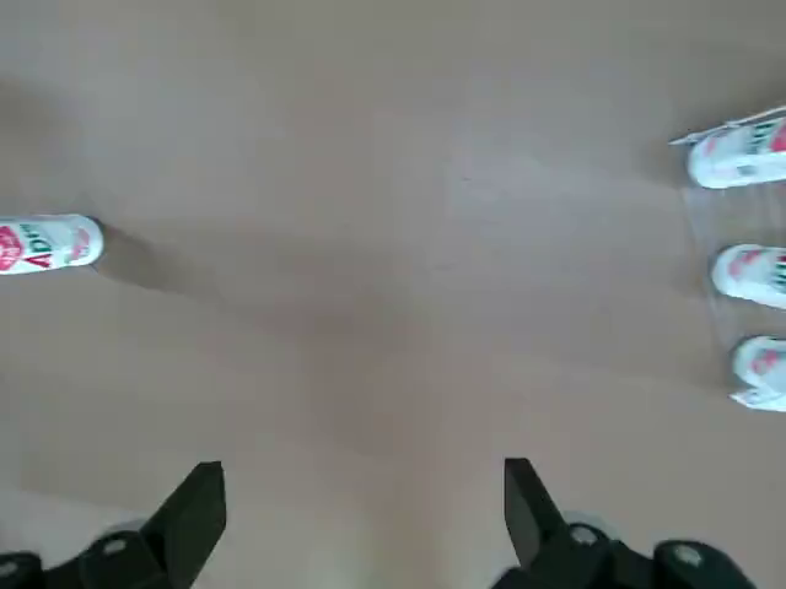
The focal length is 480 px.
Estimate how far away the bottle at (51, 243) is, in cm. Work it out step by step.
Actual size ≈ 6.1 cm
Edges: (50, 216), (52, 269)
Size in the image = √((52 - 50)² + (269 - 216)²) = 53 px
Distance = focal length · actual size / size in the image = 480 · 6.1 / 53 = 55.2 cm
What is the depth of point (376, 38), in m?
0.56
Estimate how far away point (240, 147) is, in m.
0.59
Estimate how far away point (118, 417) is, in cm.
66.5
